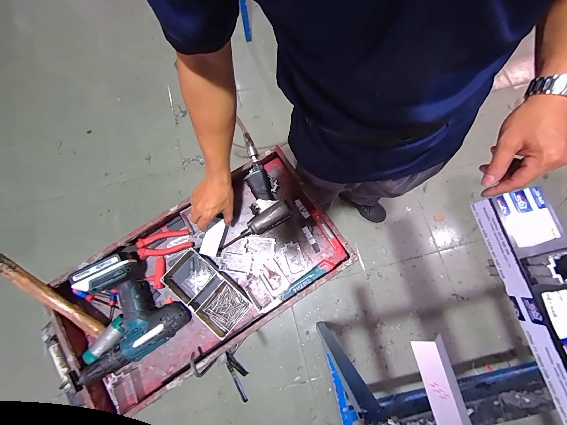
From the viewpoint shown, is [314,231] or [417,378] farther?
[417,378]

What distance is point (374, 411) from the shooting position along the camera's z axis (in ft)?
1.435

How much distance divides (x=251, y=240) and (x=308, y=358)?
813mm

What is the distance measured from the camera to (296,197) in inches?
25.78

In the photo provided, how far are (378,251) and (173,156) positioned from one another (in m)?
1.240

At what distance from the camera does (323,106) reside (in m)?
0.364

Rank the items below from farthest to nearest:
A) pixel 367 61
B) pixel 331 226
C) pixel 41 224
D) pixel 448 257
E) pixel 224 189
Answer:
pixel 41 224
pixel 448 257
pixel 331 226
pixel 224 189
pixel 367 61

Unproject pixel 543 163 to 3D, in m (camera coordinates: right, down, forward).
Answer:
(0.325, -0.061, 0.306)

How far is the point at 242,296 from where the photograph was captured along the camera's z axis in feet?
1.947

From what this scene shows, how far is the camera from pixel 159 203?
1.356 meters

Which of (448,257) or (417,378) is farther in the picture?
(448,257)

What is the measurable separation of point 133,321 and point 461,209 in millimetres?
1517

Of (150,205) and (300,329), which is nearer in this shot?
(300,329)

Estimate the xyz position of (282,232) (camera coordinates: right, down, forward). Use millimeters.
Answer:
(-3, 53, 650)

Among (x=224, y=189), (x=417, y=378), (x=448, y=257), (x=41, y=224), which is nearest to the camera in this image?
(x=224, y=189)

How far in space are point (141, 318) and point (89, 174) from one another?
122.4cm

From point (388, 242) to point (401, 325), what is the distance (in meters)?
0.396

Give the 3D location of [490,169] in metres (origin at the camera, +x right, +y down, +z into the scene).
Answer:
(0.300, -0.062, 0.355)

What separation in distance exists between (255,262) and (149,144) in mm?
1170

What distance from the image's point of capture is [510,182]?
1.117ft

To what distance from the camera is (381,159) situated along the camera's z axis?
0.429 metres

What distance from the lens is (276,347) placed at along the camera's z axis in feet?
3.808

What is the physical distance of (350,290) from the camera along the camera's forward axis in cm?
122.6
